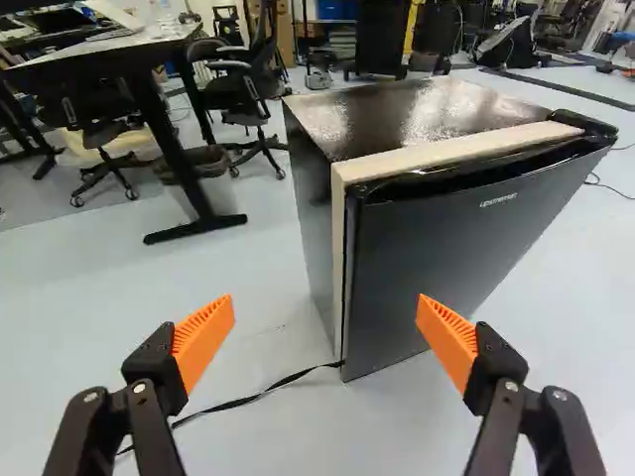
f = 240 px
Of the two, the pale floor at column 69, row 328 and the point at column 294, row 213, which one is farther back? the point at column 294, row 213
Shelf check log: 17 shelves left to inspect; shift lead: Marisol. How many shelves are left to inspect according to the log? 17 shelves
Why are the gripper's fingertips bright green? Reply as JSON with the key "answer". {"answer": "The fingertips are not green; they are orange."}
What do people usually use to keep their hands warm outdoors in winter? Gloves or mittens
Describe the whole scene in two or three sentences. A small dark fridge stands on a pale floor in a cluttered workspace, with two orange-tipped gripper fingers reaching in from the bottom of the view. A dark desk and black office chairs are to the left. More chairs, equipment and assorted items fill the background.
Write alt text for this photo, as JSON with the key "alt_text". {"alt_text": "Two orange gripper fingertips in front of a compact dark appliance in a busy room with office chairs"}
